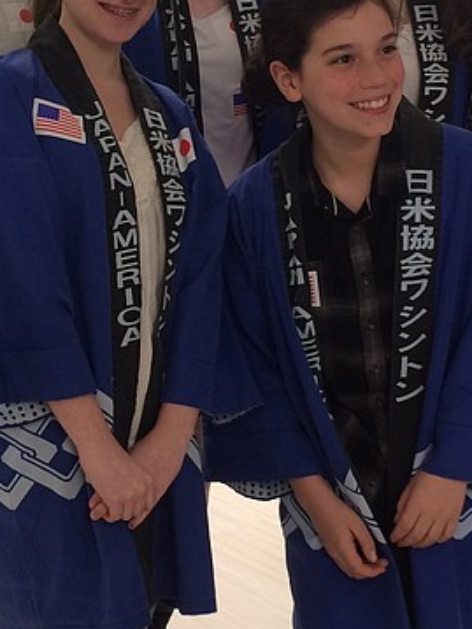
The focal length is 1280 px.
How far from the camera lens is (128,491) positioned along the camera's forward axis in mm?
1663

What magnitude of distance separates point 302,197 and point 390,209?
0.41 feet

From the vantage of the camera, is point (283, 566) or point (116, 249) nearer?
point (116, 249)

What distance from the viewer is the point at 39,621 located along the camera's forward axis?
1.68 metres

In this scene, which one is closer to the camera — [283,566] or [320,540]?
[320,540]

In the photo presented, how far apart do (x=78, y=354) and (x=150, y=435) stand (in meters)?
0.18

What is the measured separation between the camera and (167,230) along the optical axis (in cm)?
174

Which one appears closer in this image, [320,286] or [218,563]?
[320,286]

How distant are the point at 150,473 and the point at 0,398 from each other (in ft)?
0.72

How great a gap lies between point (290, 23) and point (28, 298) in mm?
549

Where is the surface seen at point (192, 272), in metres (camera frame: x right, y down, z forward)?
(-0.06, -0.06, 1.76)

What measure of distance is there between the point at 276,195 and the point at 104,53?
1.03ft

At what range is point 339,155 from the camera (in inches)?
71.3

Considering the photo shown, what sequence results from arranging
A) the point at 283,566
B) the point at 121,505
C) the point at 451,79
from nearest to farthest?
the point at 121,505, the point at 451,79, the point at 283,566

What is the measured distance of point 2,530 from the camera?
1.69 meters

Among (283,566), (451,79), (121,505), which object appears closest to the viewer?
(121,505)

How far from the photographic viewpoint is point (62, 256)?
1645 millimetres

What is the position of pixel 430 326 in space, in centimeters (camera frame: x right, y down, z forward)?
(27, 2, 179)

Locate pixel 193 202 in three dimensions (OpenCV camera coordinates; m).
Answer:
(-0.06, -0.16, 1.78)

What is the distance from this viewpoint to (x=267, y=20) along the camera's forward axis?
1838mm

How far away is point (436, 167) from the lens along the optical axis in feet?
5.87

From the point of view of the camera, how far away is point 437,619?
1823 mm

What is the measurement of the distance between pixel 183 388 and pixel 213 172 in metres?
0.31
